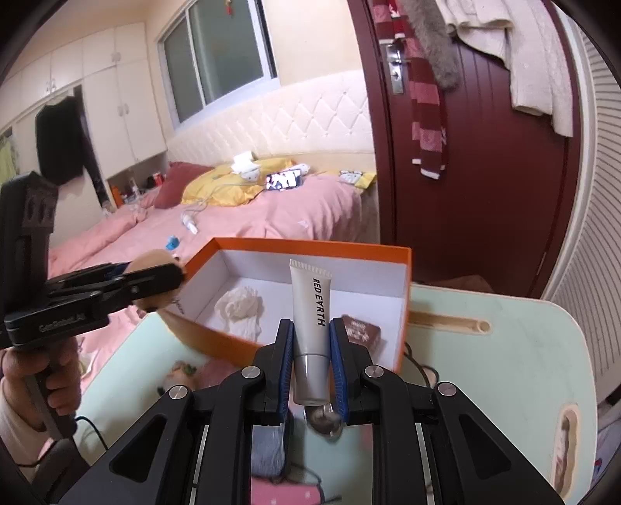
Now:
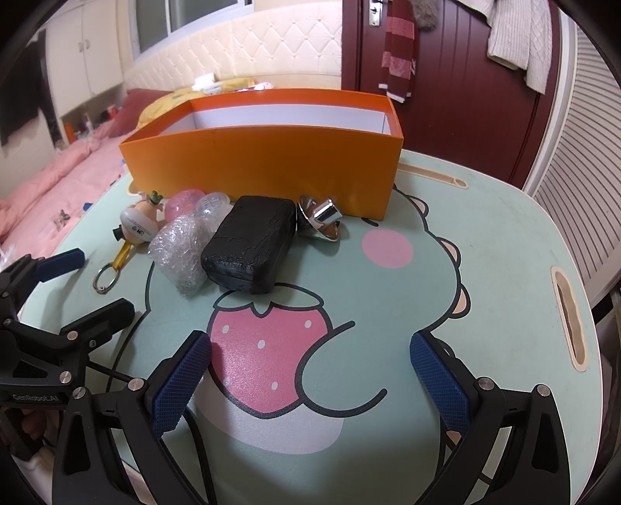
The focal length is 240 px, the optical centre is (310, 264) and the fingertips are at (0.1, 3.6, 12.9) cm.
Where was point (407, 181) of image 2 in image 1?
[426, 340]
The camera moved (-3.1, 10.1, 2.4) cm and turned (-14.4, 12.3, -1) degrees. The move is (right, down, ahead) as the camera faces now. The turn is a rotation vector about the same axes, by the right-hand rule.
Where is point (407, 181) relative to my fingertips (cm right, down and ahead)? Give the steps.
Same point in image 1: (426, 340)
Lens distortion: too large to triangulate
Depth by eye ≈ 20.9 cm
Right of the camera ≈ 9.4 cm
Down from the camera ≈ -8.1 cm
Offset = (right, down, depth) − fingertips = (9.4, -8.1, 20.9) − (0.1, 3.6, 12.9) = (9.3, -11.7, 8.0) cm
Is that point where the fingertips would close? no
